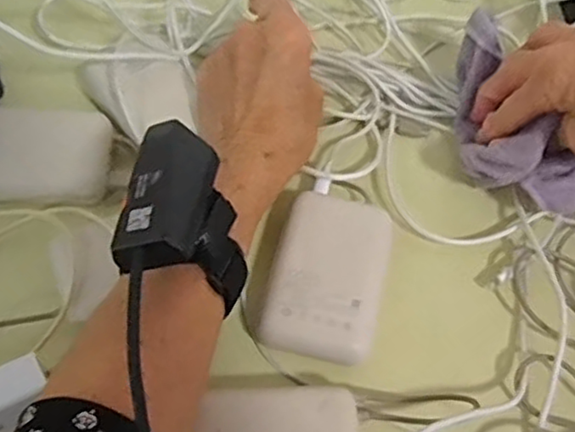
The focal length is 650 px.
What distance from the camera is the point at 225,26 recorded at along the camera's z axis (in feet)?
1.56

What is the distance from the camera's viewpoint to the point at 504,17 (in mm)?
549

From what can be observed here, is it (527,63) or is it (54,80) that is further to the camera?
(54,80)

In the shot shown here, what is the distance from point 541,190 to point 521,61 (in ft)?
0.26

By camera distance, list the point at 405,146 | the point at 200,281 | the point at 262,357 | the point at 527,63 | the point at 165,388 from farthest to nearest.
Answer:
the point at 405,146, the point at 527,63, the point at 262,357, the point at 200,281, the point at 165,388

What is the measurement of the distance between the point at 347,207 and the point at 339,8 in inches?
8.10

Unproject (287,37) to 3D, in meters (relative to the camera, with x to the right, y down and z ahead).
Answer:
(0.000, -0.099, 0.389)

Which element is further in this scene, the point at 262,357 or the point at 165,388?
the point at 262,357

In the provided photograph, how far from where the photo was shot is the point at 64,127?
0.41 meters

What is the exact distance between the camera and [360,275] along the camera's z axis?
1.214 feet

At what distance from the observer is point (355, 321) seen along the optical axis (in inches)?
13.84

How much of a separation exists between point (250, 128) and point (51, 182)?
0.12 metres

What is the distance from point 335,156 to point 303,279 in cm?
11.7

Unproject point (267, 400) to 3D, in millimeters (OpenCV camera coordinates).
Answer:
(-10, 95, 324)

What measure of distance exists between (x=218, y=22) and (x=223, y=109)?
101mm

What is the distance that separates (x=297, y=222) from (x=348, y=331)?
0.252 feet

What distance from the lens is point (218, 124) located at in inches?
15.49

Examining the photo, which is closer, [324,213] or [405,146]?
[324,213]

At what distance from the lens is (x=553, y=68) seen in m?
0.36

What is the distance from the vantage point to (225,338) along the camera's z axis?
0.36 meters

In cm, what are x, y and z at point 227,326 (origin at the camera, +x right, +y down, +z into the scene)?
(-3.5, 6.3, 36.9)

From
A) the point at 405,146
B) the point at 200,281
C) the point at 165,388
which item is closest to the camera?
the point at 165,388

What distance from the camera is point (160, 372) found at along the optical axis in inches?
10.79
